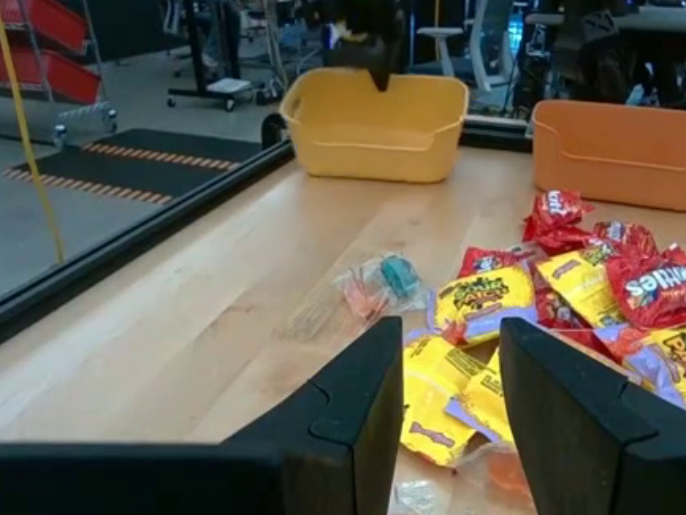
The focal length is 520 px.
1. Tell me whether the red sweet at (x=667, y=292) is left or right of the candy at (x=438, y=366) in the image.
(A) left (B) right
(B) right
2. To narrow the gap to the candy, which vertical direction should the gripper move in the picture?
(A) down (B) up
(A) down
